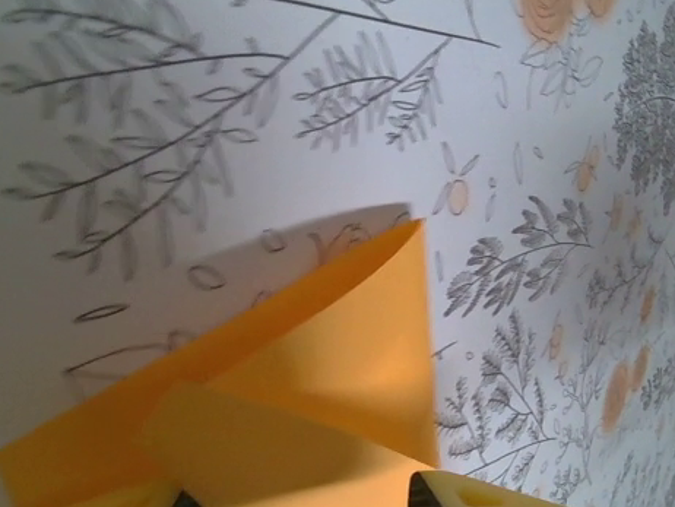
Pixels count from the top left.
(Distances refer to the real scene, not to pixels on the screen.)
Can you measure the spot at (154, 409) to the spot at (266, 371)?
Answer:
roughly 2.4 cm
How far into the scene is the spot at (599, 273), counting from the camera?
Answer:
roughly 24.9 cm
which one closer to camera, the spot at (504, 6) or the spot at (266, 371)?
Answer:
the spot at (266, 371)
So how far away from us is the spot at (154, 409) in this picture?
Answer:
roughly 8.9 cm
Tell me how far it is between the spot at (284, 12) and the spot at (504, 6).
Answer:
roughly 8.1 cm
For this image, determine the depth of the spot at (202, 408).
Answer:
roughly 9.1 cm
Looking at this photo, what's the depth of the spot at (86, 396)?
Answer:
roughly 8.0 cm
